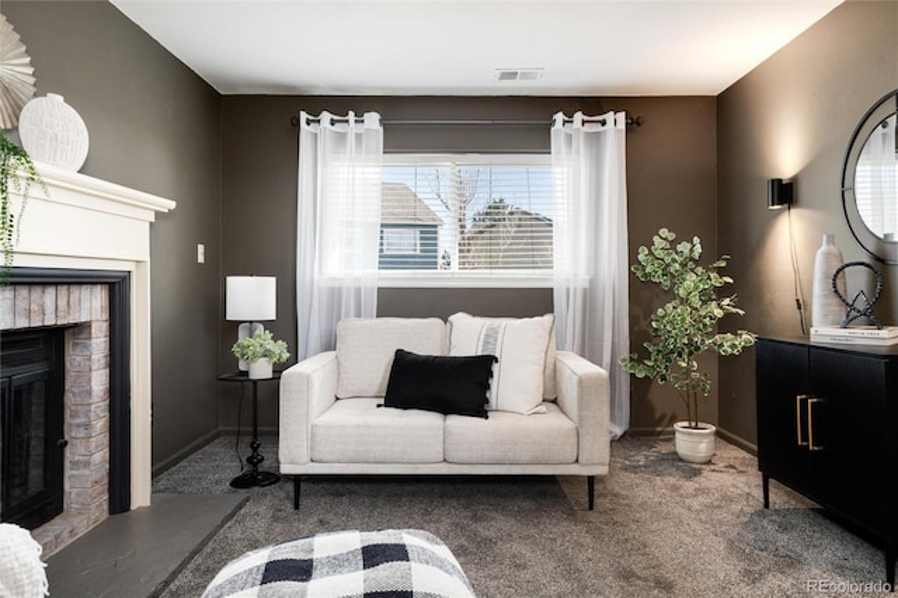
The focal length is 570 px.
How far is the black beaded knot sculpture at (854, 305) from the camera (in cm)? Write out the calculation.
Edge pixels: (846, 262), (846, 327)
Actual span ≈ 29.3 cm
Span in the image = 327 - 262 = 65 px
Depth = focal length · actual span / span in the image = 570 · 29.3 / 65 = 256.9 cm
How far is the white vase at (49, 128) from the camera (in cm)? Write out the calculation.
Edge pixels: (54, 93), (54, 167)
Actual span ≈ 26.9 cm
Span in the image = 167 - 93 = 74 px
Depth = focal length · actual span / span in the image = 570 · 26.9 / 74 = 207.2 cm
